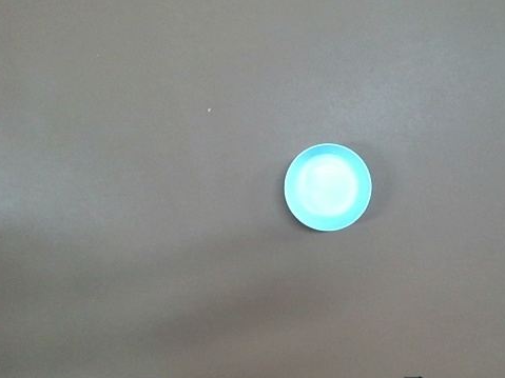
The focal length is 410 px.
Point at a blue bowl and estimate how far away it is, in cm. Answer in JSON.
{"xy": [328, 186], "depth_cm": 60.1}
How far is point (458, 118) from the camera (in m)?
0.589
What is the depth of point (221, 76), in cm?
58.0
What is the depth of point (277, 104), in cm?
58.7
